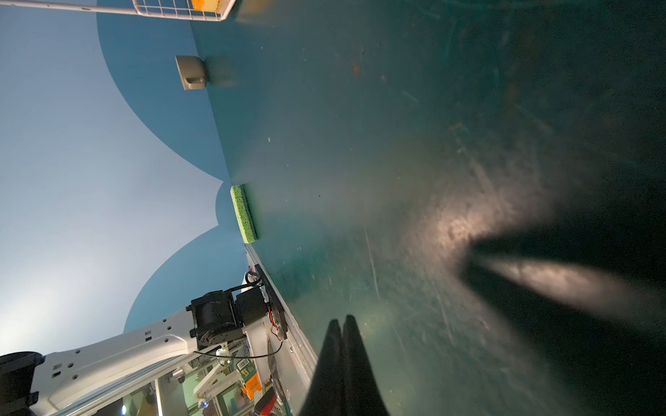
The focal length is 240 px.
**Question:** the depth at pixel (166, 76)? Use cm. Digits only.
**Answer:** 62.4

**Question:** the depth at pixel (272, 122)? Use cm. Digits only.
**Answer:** 23.1

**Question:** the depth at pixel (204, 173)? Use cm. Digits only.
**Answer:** 71.8

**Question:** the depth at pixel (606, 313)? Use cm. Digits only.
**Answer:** 5.8

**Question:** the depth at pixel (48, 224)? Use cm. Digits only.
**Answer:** 59.3

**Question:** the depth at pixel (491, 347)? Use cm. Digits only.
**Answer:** 8.9

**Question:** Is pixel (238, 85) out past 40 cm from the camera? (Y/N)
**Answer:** N

